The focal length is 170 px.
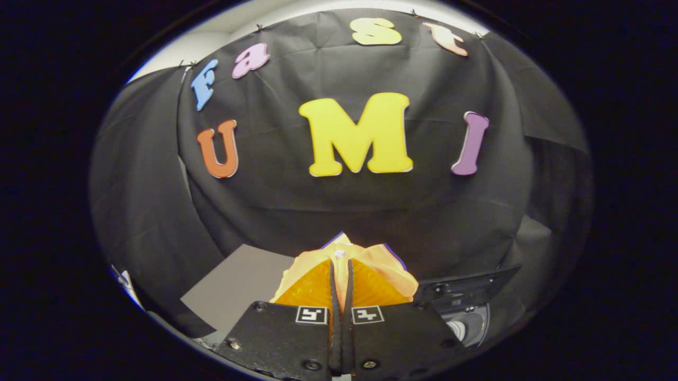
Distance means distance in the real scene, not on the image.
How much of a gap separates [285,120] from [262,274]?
561 millimetres

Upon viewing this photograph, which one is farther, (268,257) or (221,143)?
(221,143)

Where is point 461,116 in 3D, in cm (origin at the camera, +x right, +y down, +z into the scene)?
(42.7, -31.9, 44.2)

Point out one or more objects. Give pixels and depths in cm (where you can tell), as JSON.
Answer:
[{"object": "black cloth wall", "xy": [339, 211], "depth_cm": 67.9}, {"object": "washing machine", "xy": [469, 317]}, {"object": "grey board", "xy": [233, 288], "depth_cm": 24.7}, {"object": "orange garment", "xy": [371, 264]}]

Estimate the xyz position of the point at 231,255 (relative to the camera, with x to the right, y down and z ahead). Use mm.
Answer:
(-309, 199, 361)

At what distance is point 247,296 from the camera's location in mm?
237

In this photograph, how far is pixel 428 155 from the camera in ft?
1.747

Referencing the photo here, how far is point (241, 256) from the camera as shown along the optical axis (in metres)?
0.362

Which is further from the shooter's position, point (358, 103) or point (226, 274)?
point (358, 103)

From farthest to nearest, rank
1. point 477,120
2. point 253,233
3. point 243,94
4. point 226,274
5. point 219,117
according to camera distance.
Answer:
point 253,233 → point 219,117 → point 243,94 → point 477,120 → point 226,274

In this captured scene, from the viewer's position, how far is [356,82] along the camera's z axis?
1.489 ft

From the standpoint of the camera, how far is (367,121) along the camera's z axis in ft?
1.658

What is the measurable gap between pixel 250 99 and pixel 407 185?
746mm

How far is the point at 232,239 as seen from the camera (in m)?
0.843

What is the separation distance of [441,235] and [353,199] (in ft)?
1.517

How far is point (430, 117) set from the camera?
47.0 centimetres

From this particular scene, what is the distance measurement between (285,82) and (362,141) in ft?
1.302

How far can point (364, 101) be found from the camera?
47.9 cm
